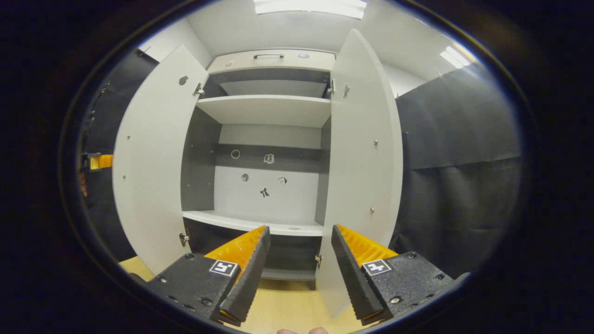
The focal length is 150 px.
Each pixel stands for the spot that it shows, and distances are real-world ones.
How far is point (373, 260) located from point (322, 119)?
58.8cm

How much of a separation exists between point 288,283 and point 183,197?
1.767 feet

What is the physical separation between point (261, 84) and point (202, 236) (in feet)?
2.560

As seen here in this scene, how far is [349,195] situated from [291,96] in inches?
14.95

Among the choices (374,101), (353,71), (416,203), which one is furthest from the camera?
(416,203)

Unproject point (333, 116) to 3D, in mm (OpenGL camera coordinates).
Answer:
(103, 178, -398)

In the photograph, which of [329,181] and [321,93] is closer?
[329,181]

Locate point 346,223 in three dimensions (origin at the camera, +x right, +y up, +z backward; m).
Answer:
(0.090, -0.111, -0.247)

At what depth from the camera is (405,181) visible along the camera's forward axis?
951mm

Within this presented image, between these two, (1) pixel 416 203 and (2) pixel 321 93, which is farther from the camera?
(1) pixel 416 203

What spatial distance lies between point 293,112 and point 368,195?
0.456 meters

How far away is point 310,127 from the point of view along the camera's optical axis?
68.0 cm

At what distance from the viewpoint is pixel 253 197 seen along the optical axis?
65.7 cm

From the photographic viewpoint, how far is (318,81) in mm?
499

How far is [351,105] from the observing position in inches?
10.44

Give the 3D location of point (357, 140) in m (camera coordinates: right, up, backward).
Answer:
(0.104, 0.060, -0.240)

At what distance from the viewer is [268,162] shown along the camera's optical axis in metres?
0.670

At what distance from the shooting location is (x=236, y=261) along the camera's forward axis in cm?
7.9

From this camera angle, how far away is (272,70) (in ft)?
1.418

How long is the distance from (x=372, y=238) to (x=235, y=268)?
0.541 feet

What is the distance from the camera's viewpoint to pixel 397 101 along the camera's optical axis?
101.1cm

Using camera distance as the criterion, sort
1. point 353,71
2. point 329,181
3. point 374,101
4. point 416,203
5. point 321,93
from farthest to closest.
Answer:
point 416,203
point 321,93
point 329,181
point 353,71
point 374,101
